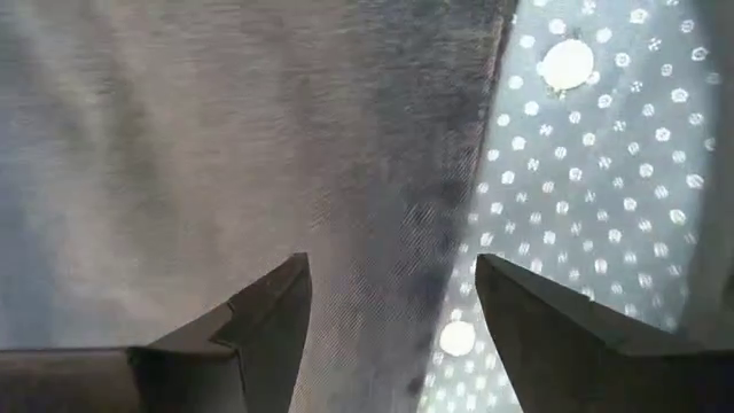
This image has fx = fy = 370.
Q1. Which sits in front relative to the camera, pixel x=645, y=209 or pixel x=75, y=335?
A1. pixel x=645, y=209

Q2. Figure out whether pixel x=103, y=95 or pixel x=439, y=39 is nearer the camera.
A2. pixel x=439, y=39

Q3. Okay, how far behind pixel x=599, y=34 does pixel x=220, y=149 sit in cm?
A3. 3.2

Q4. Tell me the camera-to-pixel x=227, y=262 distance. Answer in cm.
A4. 13.8

